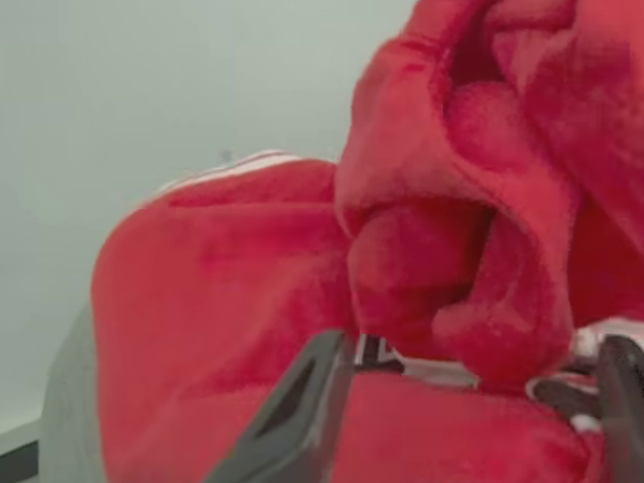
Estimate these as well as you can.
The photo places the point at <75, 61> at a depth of 49.8 centimetres.
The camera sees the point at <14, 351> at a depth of 59.1 centimetres.
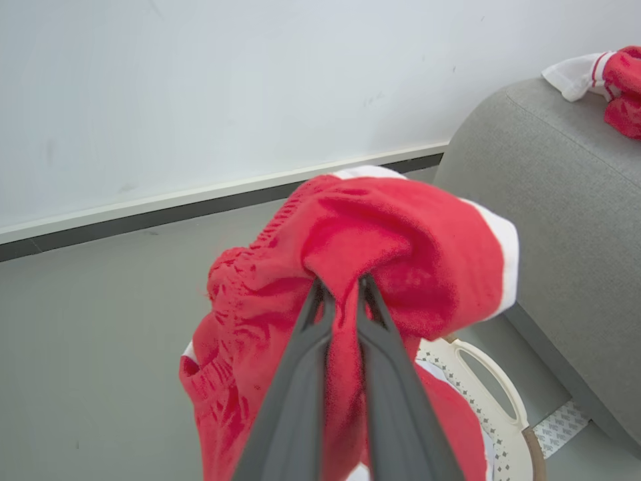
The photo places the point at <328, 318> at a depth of 8.2 centimetres.
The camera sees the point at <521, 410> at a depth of 33.4 centimetres.
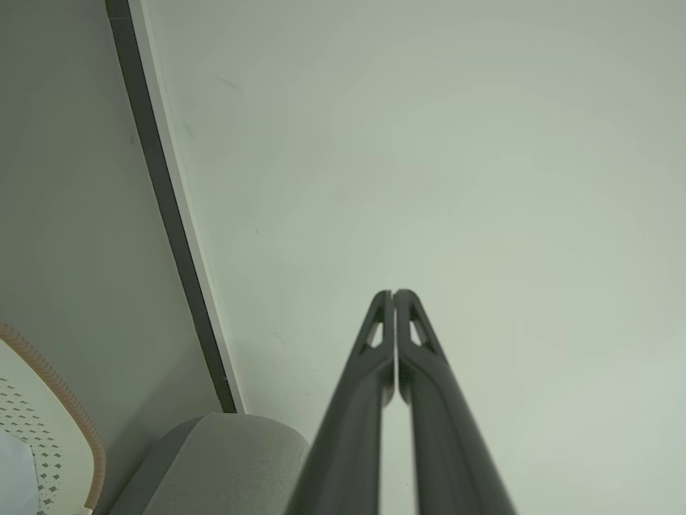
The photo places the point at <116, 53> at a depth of 66.0 centimetres.
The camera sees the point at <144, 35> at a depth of 63.7 centimetres.
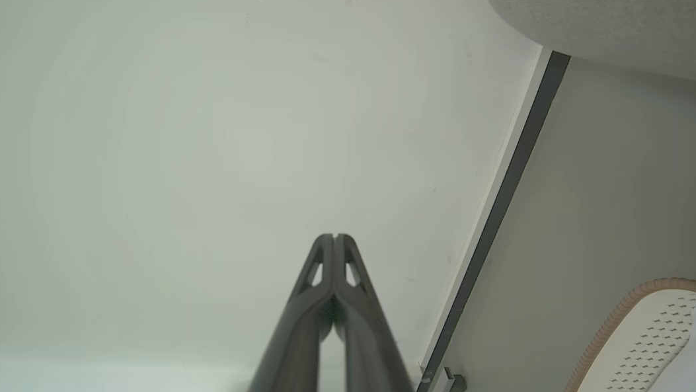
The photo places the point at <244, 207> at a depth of 74.0 centimetres.
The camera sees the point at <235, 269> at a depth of 82.1 centimetres.
